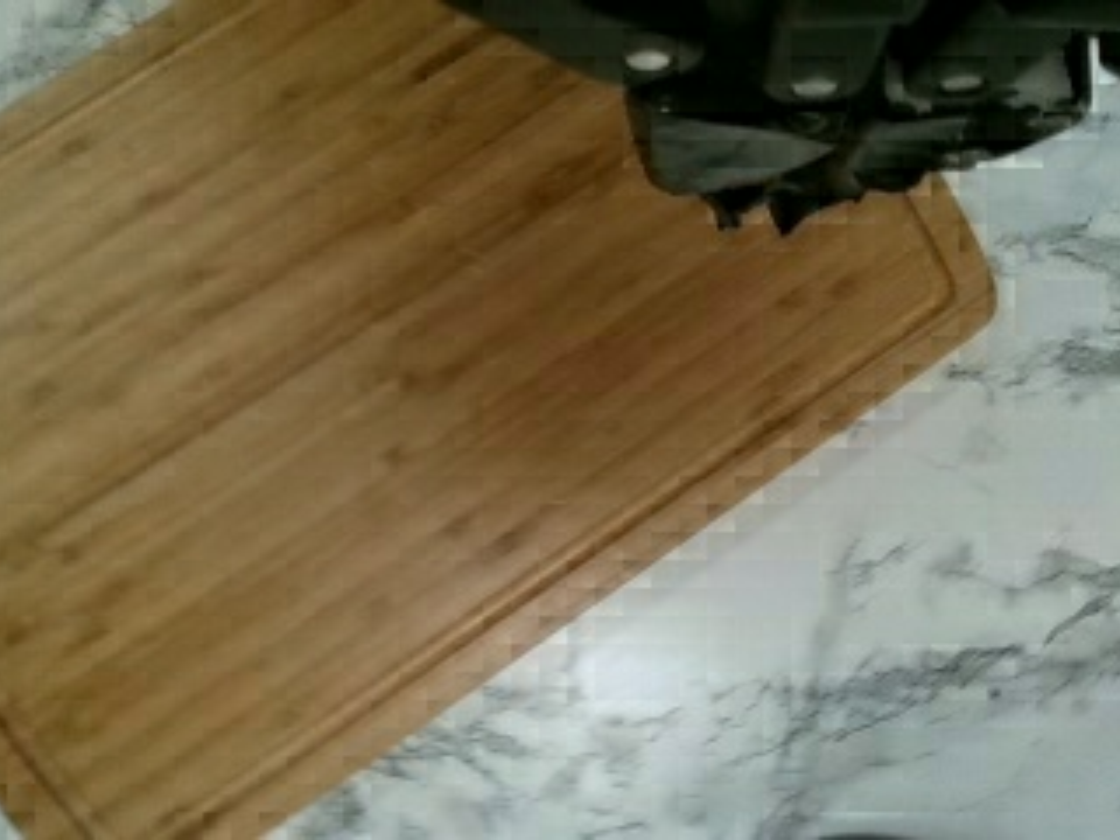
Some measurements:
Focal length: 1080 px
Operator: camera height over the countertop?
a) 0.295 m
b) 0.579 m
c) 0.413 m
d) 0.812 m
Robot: c)
